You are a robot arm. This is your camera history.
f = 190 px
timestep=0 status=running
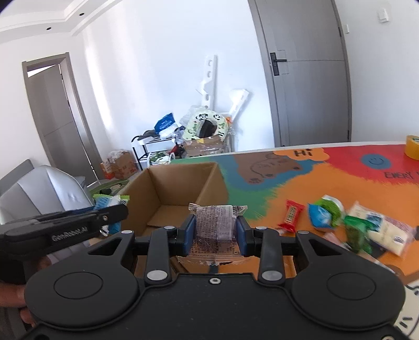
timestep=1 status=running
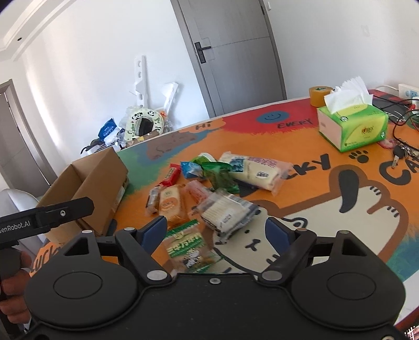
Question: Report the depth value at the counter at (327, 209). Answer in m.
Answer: 0.224 m.

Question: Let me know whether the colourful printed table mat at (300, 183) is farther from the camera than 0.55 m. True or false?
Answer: False.

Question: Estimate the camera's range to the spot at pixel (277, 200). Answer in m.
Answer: 0.267 m.

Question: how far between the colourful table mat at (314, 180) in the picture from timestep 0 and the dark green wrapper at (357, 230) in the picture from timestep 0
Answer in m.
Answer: 0.197 m.

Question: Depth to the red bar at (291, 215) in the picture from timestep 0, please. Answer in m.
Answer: 0.294 m.

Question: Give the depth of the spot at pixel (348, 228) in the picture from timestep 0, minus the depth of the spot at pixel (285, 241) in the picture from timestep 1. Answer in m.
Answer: 0.120 m.

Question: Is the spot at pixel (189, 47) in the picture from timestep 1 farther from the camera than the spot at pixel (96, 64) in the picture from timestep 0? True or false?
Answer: False.

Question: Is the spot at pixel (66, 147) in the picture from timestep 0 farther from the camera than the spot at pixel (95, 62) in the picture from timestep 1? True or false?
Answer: True.

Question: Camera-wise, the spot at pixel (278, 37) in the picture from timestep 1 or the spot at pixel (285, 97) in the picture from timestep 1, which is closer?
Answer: The spot at pixel (278, 37) in the picture from timestep 1.

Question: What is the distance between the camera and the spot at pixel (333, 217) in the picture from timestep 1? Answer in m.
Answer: 0.210 m.

